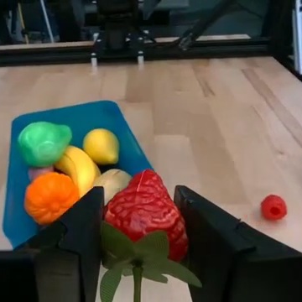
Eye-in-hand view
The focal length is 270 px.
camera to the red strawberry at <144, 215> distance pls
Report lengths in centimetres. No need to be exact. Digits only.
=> 8
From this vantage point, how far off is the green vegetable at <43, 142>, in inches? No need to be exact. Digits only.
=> 11
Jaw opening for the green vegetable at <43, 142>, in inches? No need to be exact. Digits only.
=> 2
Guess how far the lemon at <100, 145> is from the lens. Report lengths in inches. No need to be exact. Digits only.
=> 12
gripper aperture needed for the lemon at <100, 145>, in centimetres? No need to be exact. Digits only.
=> 4
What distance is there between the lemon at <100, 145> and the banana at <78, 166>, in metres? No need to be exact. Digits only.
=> 0.04
